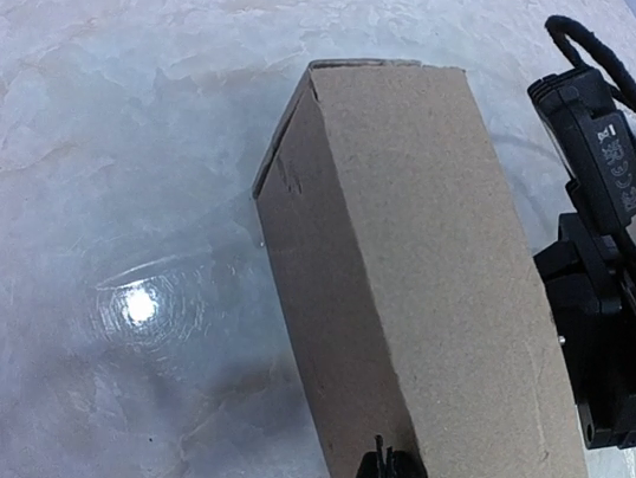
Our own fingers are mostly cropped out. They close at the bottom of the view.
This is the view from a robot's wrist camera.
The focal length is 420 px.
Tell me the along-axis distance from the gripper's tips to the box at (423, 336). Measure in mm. about 14 millimetres
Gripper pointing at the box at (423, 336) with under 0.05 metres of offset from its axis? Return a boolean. true
